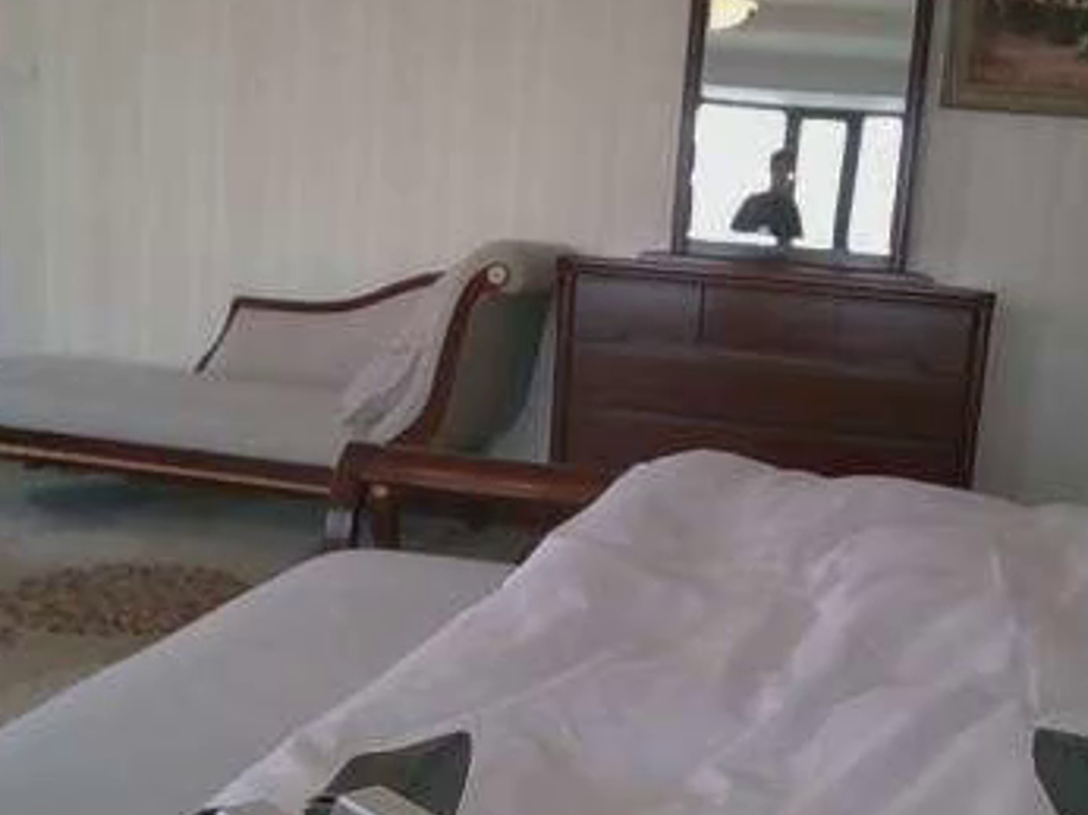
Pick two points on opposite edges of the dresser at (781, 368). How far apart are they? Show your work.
Actual size ≈ 111.3 cm
Endpoints: (557, 360), (981, 376)
Size in pixels = sqrt((981 - 557)^2 + (376 - 360)^2) = 424 px
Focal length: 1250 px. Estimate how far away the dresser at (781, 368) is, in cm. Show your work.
Depth = focal length * actual size / size in pixels = 1250 * 111.3 / 424 = 328.1 cm
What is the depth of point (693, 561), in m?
1.30
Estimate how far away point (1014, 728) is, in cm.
87.7
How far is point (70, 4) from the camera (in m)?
3.85
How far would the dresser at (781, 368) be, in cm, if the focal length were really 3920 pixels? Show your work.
Depth = focal length * actual size / size in pixels = 3920 * 111.3 / 424 = 1029.0 cm
